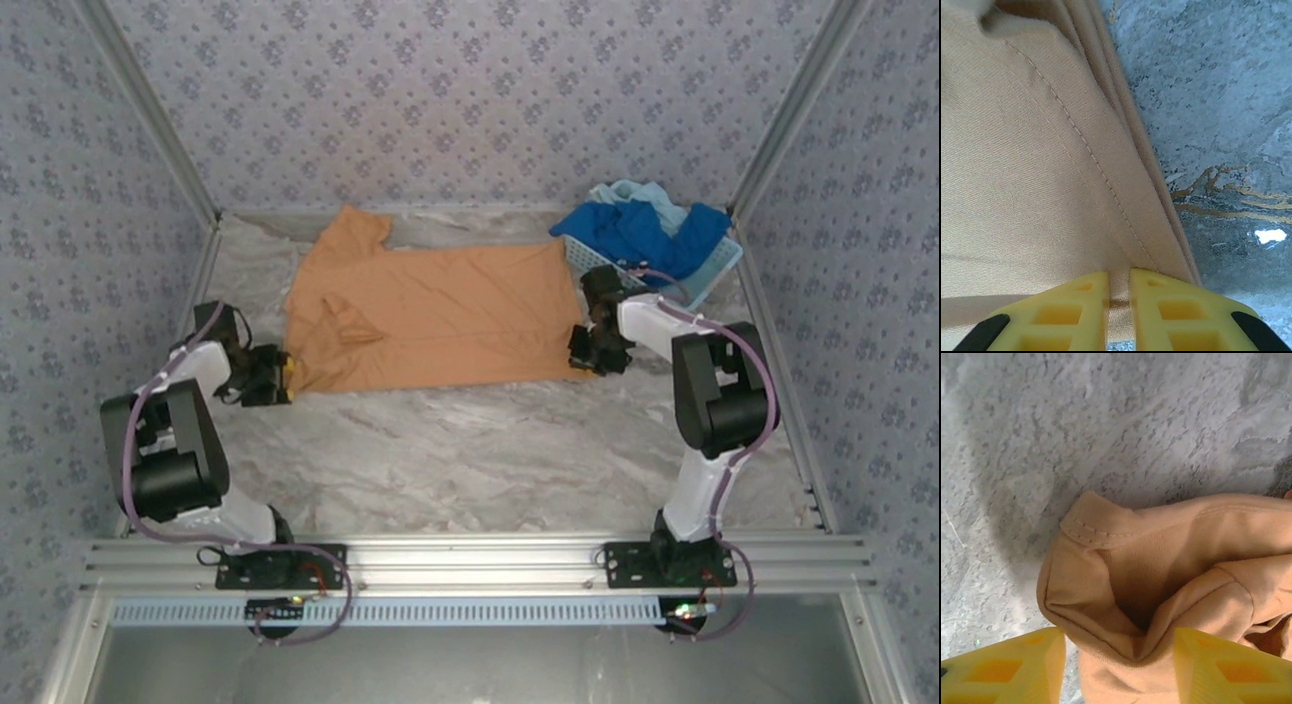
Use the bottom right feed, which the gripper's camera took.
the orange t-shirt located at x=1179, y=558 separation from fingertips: 0.037 meters
